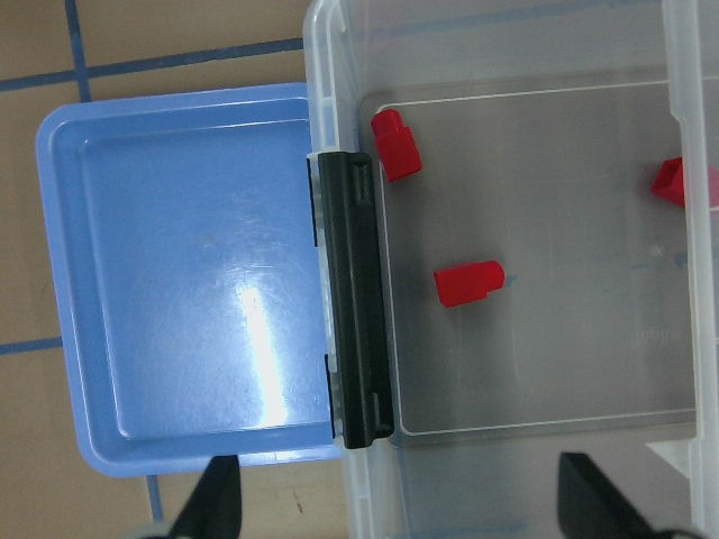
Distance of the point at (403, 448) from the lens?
49.5 cm
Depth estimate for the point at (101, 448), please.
47.7 cm
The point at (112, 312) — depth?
48.6 cm
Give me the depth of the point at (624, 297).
48.2 cm
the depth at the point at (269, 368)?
49.0 cm
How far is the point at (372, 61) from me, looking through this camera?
46.6 cm
